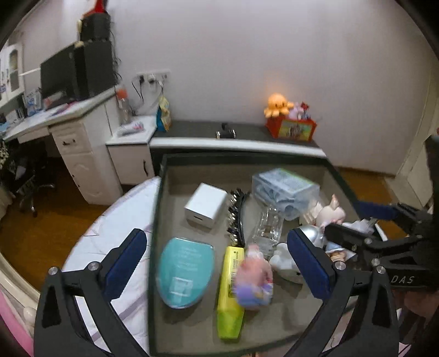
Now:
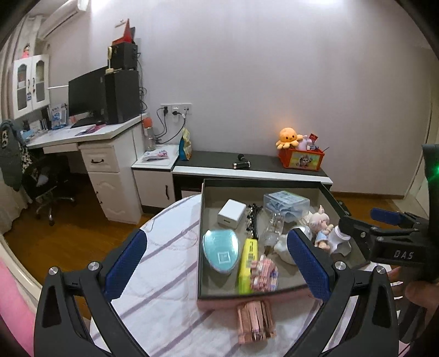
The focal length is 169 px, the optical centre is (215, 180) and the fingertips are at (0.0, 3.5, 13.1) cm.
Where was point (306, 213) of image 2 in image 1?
[314, 204]
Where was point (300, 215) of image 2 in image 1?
[305, 208]
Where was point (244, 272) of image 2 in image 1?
[225, 304]
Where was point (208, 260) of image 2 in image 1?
[160, 291]
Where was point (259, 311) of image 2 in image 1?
out of view
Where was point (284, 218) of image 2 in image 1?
[283, 214]
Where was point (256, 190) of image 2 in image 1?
[242, 168]
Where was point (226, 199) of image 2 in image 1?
[198, 183]
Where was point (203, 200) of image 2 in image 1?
[164, 187]
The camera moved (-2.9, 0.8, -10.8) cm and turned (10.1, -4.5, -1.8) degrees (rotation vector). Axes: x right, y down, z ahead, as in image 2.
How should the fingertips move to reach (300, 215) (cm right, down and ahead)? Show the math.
In image 1: (305, 208)
Lens distortion: noticeable, but triangulation still works here
Corrected for the turn = (305, 208) rotated by (-10.1, 4.5, 1.8) degrees = (326, 245)
Disparity in y = 245 - 215 = 30 px
Pixels from centre = 245 - 180 = 65 px
Depth = (focal length × move down - pixels from centre × move ahead) / disparity = (169 × 0.8 - 65 × (-10.8)) / 30 = (135.2 - (-702)) / 30 = 837.2 / 30 = 27.9 cm
Right of the camera ≈ 15.5 cm
Down from the camera ≈ 6.4 cm
From the fingertips = (right, down, depth) - fingertips = (15.5, 6.4, 27.9) - (0.0, 3.5, 13.1) = (15.5, 2.9, 14.8) cm
Would the fingertips close on that exact spot? no
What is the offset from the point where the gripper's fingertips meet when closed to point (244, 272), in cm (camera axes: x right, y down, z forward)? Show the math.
In image 1: (225, 304)
Lens distortion: too large to triangulate
Depth ≈ 21.3 cm
Right of the camera ≈ 4.1 cm
Down from the camera ≈ 13.1 cm
From the fingertips = (right, down, depth) - fingertips = (4.1, 13.1, 21.3) - (0.0, 3.5, 13.1) = (4.1, 9.6, 8.2) cm
Would the fingertips close on that exact spot? no
